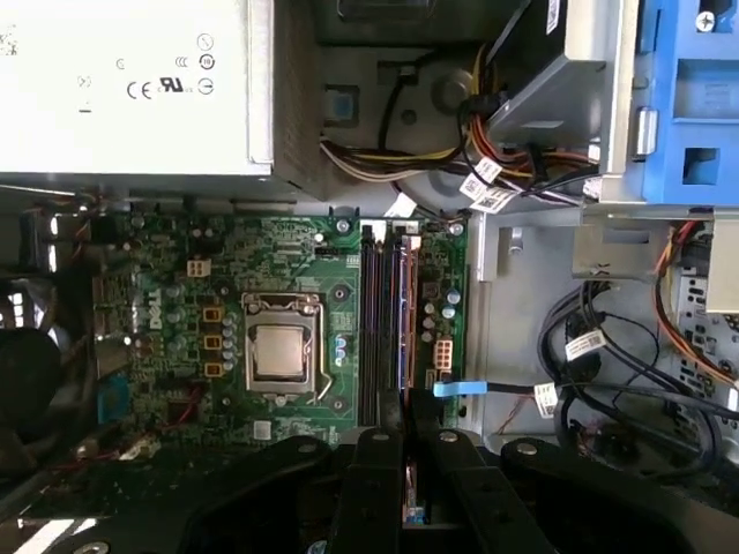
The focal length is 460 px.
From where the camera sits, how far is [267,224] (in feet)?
0.960

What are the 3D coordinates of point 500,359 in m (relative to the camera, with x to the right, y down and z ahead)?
(0.091, 0.054, 0.319)

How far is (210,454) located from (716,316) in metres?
0.331

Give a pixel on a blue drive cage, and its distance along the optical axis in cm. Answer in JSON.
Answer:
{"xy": [693, 104], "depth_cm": 13.8}

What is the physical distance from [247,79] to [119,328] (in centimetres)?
22.4

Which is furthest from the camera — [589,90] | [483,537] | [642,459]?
[642,459]

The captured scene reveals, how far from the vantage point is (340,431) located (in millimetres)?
308

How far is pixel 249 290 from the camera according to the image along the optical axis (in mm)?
297

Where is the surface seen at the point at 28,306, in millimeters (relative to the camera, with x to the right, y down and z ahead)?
(-154, 11, 203)

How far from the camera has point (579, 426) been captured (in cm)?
26.6

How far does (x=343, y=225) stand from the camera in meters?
0.291

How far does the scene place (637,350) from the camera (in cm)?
31.3

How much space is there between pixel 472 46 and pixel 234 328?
23.2 centimetres

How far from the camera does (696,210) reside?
15.3 cm

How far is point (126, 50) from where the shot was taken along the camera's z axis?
14.4 centimetres

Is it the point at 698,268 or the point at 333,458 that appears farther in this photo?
the point at 698,268

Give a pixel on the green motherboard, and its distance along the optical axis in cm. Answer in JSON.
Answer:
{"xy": [290, 247], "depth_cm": 29.4}

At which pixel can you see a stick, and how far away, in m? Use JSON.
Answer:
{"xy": [404, 313], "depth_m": 0.284}

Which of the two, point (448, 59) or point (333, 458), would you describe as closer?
point (333, 458)

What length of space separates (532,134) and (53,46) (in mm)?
217
